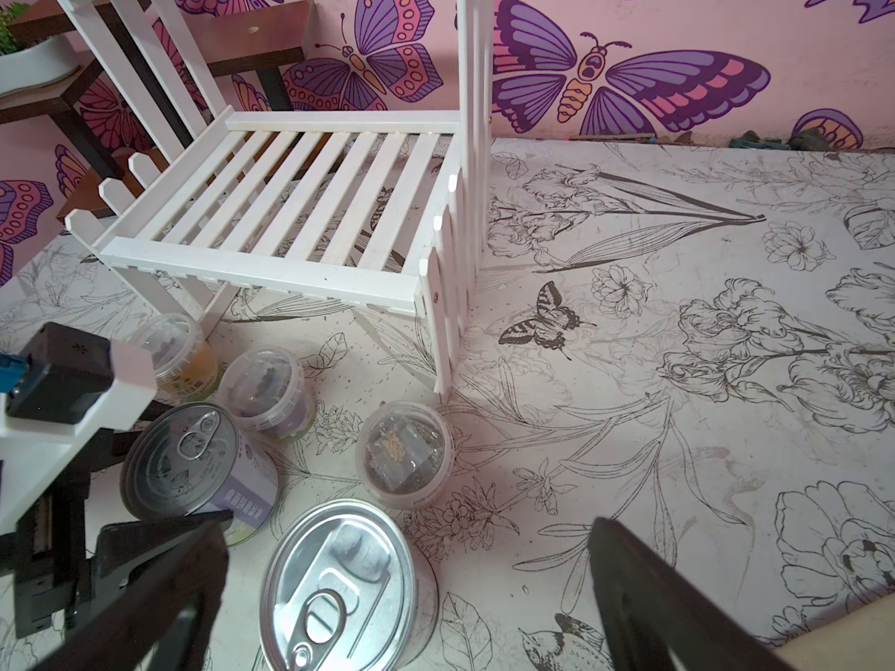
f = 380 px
Question: How far sideways must you move the gripper to be aligned with the can at (196, 467)? No need to be exact.
Answer: Left 139 mm

Question: Give the along-axis distance from the fingertip plane to the can at (196, 467). No need to be exact.
Answer: 118 mm

